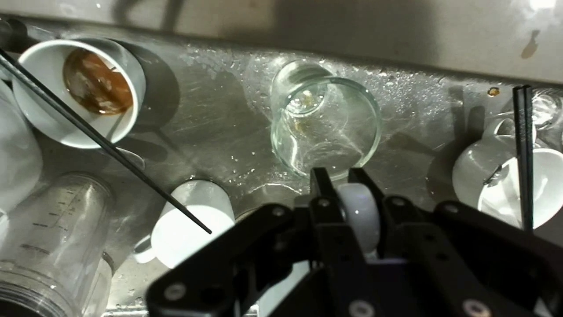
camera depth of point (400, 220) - 11.2 cm
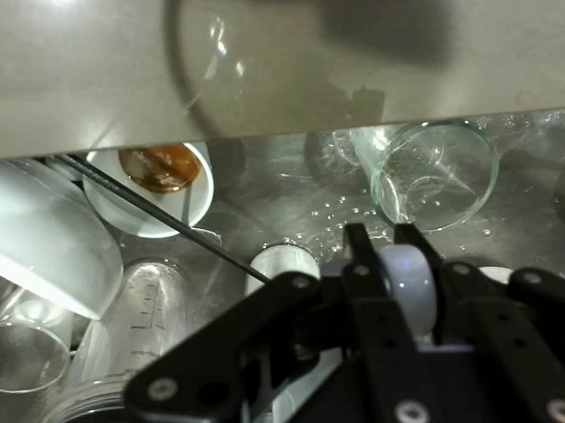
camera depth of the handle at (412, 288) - 13.2 cm
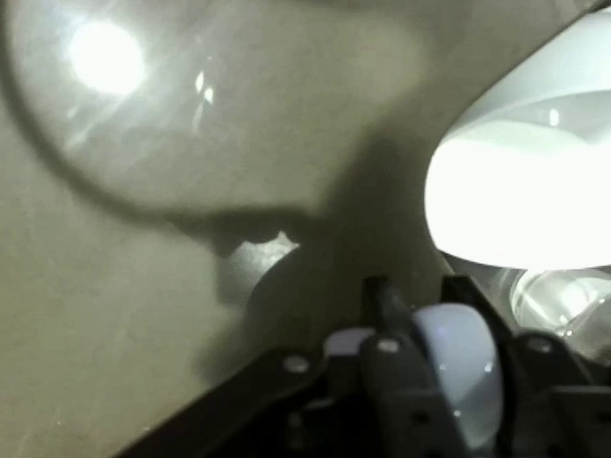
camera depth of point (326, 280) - 19.0 cm
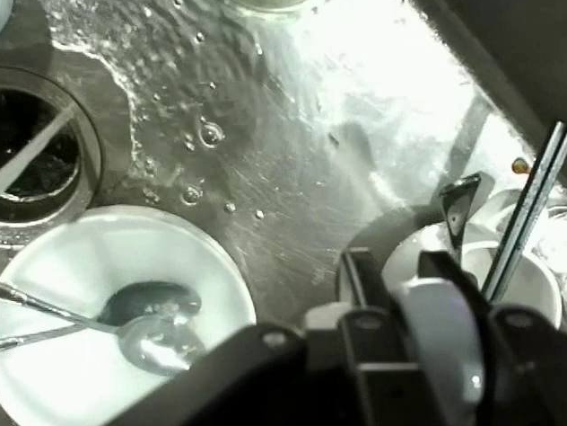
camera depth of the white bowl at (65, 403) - 41.5 cm
